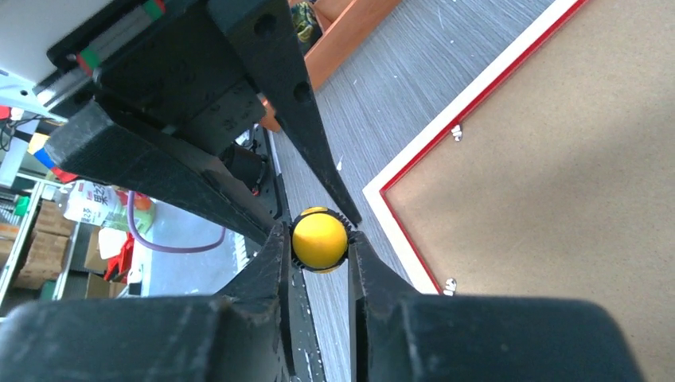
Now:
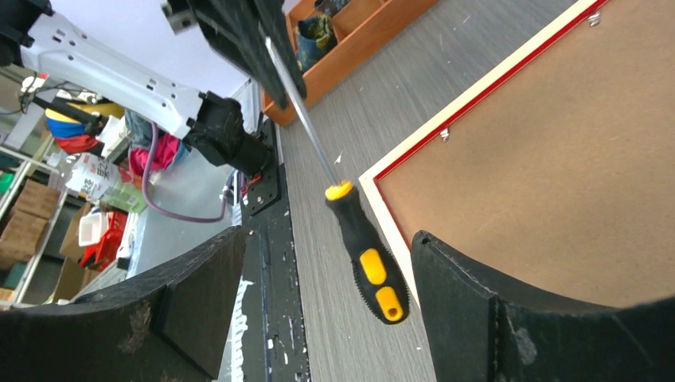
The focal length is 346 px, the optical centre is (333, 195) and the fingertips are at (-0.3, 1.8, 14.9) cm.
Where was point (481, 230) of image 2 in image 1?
[514, 250]
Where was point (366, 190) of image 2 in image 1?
[372, 204]
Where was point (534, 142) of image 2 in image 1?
[569, 137]
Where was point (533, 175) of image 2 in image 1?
[572, 179]
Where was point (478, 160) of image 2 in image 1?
[501, 162]
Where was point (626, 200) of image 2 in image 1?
out of view
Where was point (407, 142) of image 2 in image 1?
[414, 144]
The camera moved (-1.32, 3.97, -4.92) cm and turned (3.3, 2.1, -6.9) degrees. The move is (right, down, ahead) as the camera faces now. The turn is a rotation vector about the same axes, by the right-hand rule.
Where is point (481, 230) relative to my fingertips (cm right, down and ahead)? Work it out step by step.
In image 1: (514, 250)
Lens distortion: small
With the camera's turn undone = (514, 250) rotated by (-3.3, -2.1, 6.9) degrees = (491, 290)
Parallax in y = 290 - 230 = 60 px
Pixels from centre = 290 - 195 = 95 px
Depth = (focal length · move down - pixels from centre · move ahead) / parallax = (346 · 3.97 - 95 · (-4.92)) / 60 = (1373.62 - (-467.4)) / 60 = 1841.02 / 60 = 30.7 cm
Right of the camera ≈ 13.3 cm
Down from the camera ≈ 3.1 cm
From the fingertips = (right, down, depth) - fingertips = (13.3, 3.1, 30.7) - (-0.3, 1.8, 14.9) = (13.6, 1.3, 15.8) cm
Between the fingers? no
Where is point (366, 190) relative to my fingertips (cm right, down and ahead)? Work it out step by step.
In image 1: (372, 204)
Lens distortion: small
With the camera's turn undone = (372, 204) rotated by (-3.3, -2.1, 6.9) degrees = (357, 228)
Parallax in y = 228 - 190 = 38 px
Pixels from centre = 228 - 195 = 33 px
Depth = (focal length · move down - pixels from centre · move ahead) / parallax = (346 · 3.97 - 33 · (-4.92)) / 38 = (1373.62 - (-162.36)) / 38 = 1535.98 / 38 = 40.4 cm
Right of the camera = (x - centre x) · depth / focal length = (366 - 333) · 40.4 / 346 = 3.9 cm
Down from the camera = (y - centre y) · depth / focal length = (190 - 195) · 40.4 / 346 = -0.6 cm
From the fingertips = (right, down, depth) - fingertips = (3.9, -0.6, 40.4) - (-0.3, 1.8, 14.9) = (4.2, -2.4, 25.5) cm
Between the fingers? no
